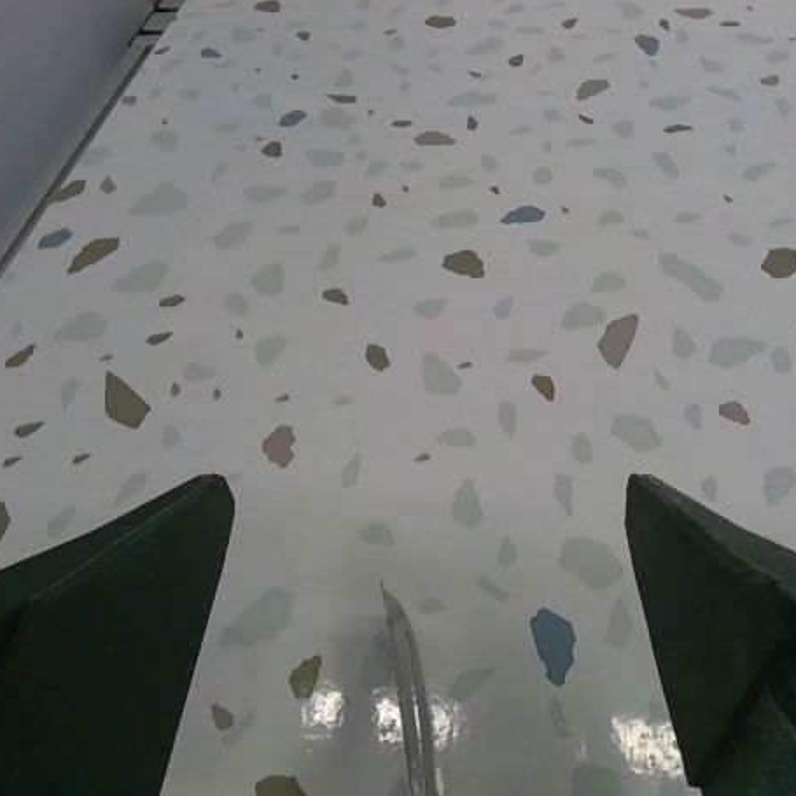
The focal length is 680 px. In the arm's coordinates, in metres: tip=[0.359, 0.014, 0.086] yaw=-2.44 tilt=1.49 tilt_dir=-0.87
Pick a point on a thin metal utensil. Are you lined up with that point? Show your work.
Thin metal utensil: pixel (404, 651)
Spot straight below the gripper: (459, 609)
Offset right in the image ≈ -0.016 m
Offset up in the image ≈ -0.011 m
Image right, in the arm's axes = (cos(yaw), sin(yaw)) = (cos(-2.44), sin(-2.44)) = (-0.764, -0.645)
Image up, in the arm's axes = (-sin(yaw), cos(yaw)) = (0.645, -0.764)
Move = offset right × image right + offset up × image up = -0.016 × (-0.764, -0.645) + (-0.011) × (0.645, -0.764) = (0.005, 0.019) m
New position = tip + move = (0.359, 0.014) + (0.005, 0.019) = (0.364, 0.033) m
Length of the move = √(0.005² + 0.019²) = 0.01965 m
Lined up (within 0.02 m)? 0.01965 < 0.02, so yes
